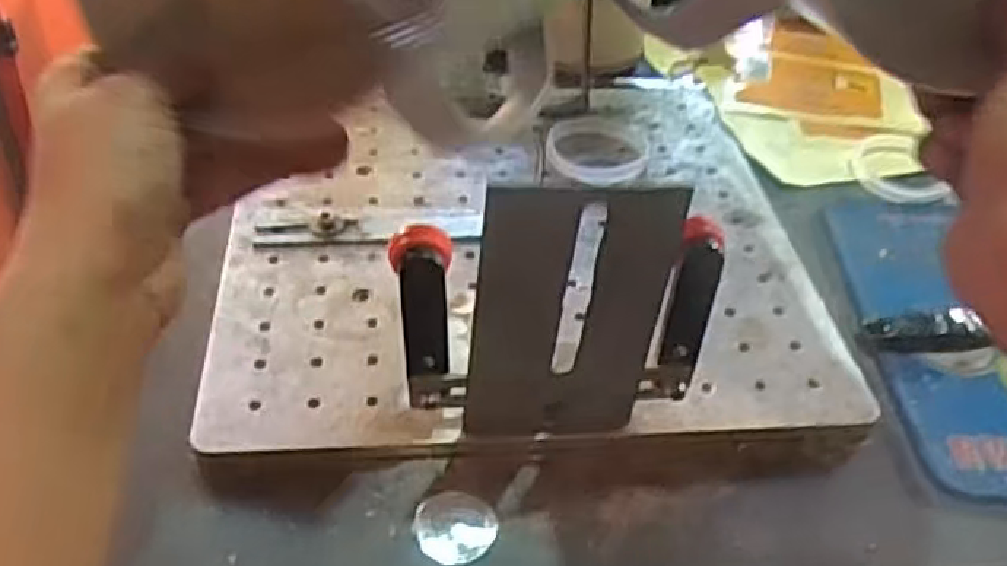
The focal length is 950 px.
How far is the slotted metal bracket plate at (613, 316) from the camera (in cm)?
36.3
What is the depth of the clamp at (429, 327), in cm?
38.1
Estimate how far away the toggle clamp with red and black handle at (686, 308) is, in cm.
39.0
